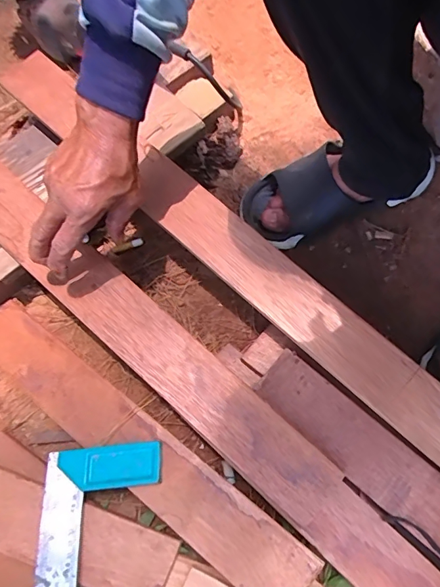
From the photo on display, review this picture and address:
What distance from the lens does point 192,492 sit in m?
0.411

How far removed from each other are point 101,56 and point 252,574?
0.469m

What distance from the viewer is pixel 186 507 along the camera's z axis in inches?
16.01

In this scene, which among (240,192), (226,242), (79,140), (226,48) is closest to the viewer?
(79,140)

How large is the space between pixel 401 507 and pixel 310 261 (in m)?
0.304

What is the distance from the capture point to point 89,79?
390 millimetres

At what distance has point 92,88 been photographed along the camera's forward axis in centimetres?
39.1

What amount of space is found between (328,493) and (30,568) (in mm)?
285

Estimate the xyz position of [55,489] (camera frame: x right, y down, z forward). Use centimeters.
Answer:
(-15.7, 19.3, 42.5)

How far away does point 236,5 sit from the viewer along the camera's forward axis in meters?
0.726

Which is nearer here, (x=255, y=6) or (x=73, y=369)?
(x=73, y=369)

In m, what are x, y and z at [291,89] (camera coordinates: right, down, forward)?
(0.109, -0.293, 0.636)

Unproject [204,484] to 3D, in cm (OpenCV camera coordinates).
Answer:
(-1.3, 19.1, 41.2)

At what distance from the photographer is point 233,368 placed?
0.481 metres

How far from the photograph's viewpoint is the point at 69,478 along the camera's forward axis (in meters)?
0.427

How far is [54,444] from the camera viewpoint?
47.9cm

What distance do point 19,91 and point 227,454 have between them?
0.498 meters

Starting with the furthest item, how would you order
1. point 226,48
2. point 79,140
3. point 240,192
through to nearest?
point 226,48 > point 240,192 > point 79,140

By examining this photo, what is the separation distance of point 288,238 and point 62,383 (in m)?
0.312

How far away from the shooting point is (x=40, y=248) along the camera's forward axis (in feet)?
1.416

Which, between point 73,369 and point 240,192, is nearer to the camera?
point 73,369

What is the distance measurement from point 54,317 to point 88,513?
0.234 m

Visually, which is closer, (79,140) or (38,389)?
(79,140)
